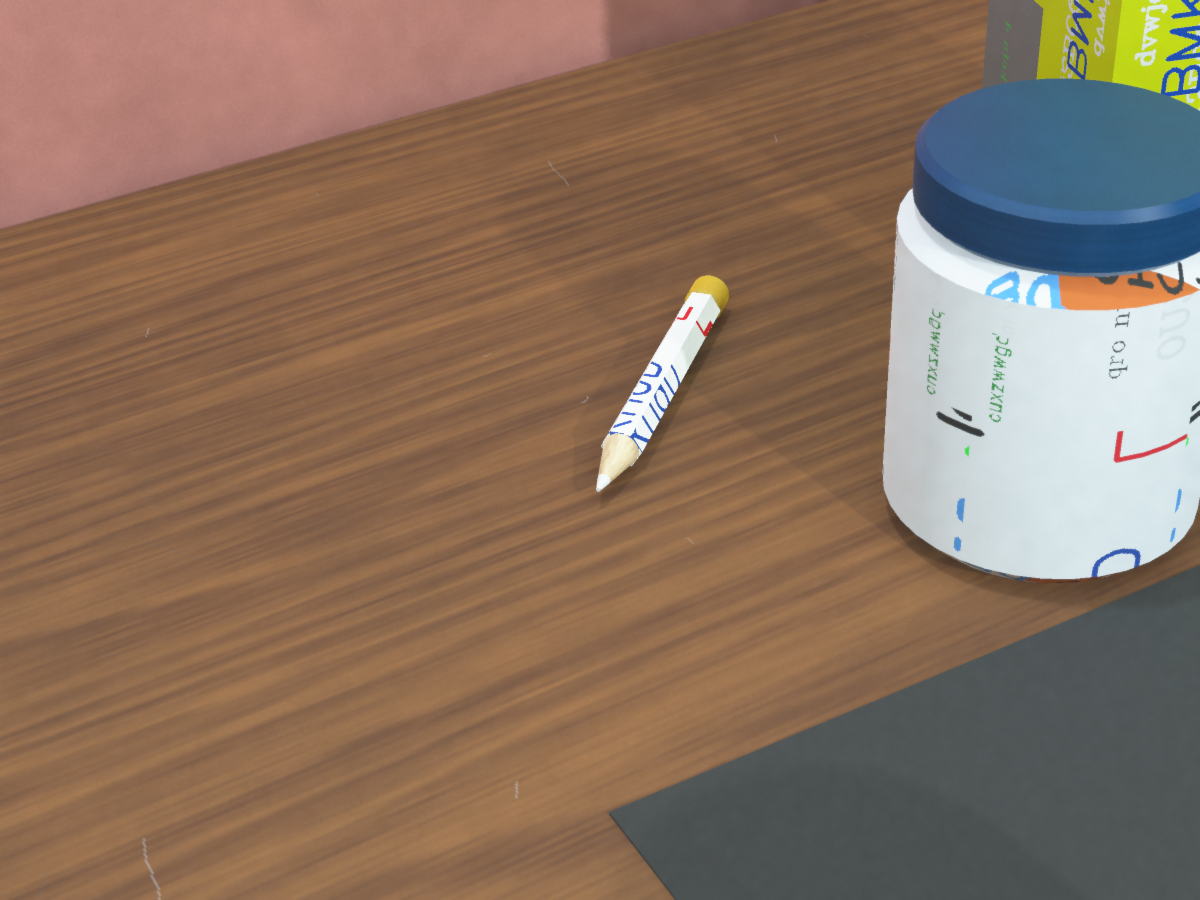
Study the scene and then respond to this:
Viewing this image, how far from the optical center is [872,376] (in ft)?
1.703

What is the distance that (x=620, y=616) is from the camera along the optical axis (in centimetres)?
44.1

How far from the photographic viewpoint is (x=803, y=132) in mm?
641

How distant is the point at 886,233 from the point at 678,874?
10.34 inches

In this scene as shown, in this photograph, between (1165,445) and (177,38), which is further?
(177,38)

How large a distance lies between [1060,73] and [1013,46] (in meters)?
0.029

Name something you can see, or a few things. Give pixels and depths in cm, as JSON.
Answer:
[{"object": "jar", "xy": [1048, 330], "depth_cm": 40.2}]

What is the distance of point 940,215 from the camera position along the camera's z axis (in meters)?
0.410

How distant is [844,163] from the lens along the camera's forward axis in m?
0.622

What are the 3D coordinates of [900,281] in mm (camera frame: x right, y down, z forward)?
(66, -37, 430)

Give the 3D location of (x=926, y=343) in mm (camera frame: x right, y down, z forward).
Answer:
(71, -23, 424)

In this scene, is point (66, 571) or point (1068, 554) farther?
point (66, 571)

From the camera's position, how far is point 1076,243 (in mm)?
393

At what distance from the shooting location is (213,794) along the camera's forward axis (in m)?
0.399

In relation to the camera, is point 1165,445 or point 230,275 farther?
point 230,275

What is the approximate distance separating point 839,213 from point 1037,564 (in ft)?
0.616

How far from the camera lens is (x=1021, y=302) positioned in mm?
401

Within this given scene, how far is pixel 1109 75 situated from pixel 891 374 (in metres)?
0.095
